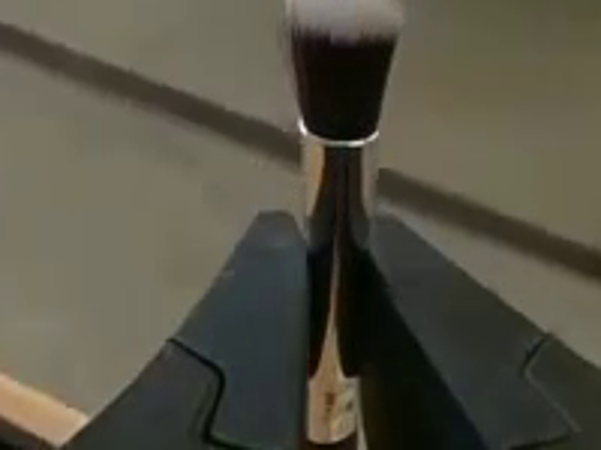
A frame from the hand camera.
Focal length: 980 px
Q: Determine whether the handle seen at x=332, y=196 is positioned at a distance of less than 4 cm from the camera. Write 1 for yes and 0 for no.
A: 0
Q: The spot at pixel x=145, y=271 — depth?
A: 147.8 cm
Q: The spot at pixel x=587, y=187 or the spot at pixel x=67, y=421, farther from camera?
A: the spot at pixel x=587, y=187
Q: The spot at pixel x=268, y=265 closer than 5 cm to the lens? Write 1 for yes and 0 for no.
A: 0
